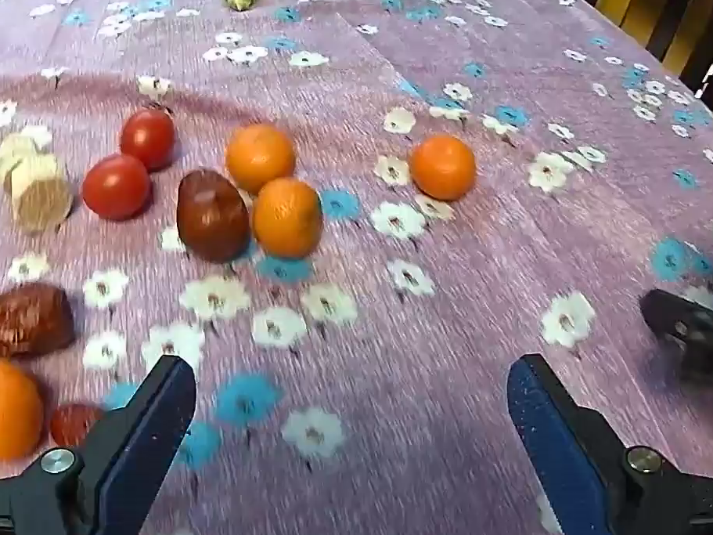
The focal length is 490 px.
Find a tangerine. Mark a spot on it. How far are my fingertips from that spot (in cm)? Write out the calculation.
Where the fingertips would meet: pixel (349, 358), depth ≈ 13.1 cm
Tangerine: pixel (289, 207), depth ≈ 19.2 cm
Forward = object depth - fingertip depth = 19.2 - 13.1 = 6.1 cm
Right of the fingertips ≈ -2.4 cm
Down from the fingertips ≈ -4.4 cm
Straight-line distance = √(forward² + right² + down²) = √(6.1² + (-2.4)² + (-4.4)²) = 7.9 cm
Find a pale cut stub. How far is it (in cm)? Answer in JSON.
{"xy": [41, 193], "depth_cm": 18.8}
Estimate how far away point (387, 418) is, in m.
0.165
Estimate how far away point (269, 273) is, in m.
0.201
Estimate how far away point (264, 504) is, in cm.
13.8
